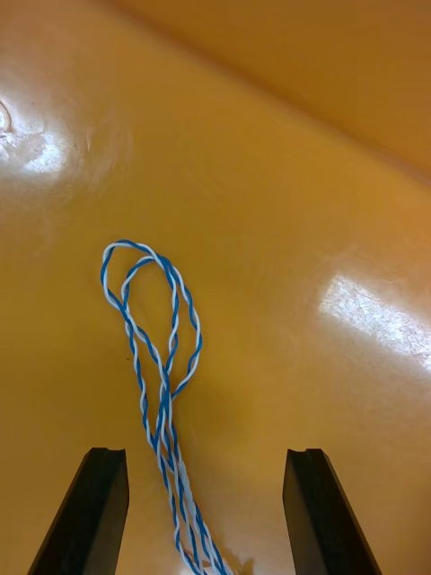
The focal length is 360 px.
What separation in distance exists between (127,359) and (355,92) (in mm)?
124

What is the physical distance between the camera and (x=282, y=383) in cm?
13.5

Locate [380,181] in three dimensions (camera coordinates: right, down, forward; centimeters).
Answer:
(6.5, -4.0, 13.2)

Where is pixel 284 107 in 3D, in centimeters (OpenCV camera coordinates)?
(2.8, -6.5, 12.8)

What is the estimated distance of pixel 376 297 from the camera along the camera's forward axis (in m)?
0.14

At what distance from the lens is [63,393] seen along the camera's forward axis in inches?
5.19

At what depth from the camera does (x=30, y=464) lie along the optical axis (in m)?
0.13

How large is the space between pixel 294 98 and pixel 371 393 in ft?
0.38

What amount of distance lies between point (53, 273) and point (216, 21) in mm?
103

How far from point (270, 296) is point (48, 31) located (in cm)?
12.3

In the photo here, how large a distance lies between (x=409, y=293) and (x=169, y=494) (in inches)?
4.72

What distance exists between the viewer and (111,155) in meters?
0.13

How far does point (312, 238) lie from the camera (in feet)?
0.43

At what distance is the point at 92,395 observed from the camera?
0.13 meters

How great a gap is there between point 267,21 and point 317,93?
0.094 feet

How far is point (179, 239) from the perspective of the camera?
5.11 inches

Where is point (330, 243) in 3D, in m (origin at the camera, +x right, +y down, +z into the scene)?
(0.046, -0.017, 0.133)

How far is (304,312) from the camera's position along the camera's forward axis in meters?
0.13
